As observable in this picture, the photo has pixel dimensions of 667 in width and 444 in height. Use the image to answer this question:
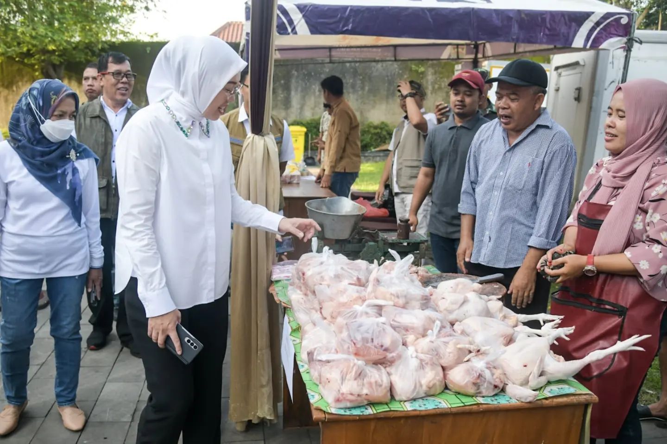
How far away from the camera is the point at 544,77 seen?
251cm

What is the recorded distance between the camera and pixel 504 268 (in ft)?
8.79

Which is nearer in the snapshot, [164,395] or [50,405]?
[164,395]

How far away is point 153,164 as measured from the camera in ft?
5.81

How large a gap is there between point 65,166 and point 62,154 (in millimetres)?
67

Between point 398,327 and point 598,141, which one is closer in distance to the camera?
point 398,327

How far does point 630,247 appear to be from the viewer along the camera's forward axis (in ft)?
6.32

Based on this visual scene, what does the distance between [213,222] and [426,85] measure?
1324 centimetres

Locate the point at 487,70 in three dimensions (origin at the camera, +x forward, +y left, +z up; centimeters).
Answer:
(804, -256, 252)

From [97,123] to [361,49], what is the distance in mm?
5655

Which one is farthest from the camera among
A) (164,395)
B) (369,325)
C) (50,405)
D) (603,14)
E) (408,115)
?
(408,115)

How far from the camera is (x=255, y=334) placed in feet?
8.80

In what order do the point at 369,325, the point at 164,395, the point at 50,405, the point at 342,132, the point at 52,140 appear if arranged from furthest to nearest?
the point at 342,132 → the point at 50,405 → the point at 52,140 → the point at 164,395 → the point at 369,325

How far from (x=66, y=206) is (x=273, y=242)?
1.12m

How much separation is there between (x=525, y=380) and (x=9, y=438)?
2.74 metres

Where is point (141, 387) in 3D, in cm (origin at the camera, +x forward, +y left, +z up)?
(324, 129, -111)

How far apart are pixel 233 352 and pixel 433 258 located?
173 cm

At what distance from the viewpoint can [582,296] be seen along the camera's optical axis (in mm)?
2066

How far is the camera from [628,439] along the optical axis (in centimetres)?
206

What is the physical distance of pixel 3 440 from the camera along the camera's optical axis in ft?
8.75

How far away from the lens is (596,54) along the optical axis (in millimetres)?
6719

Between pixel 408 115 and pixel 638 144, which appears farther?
pixel 408 115

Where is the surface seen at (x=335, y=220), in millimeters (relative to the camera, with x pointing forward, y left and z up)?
(2762, -9, 11)
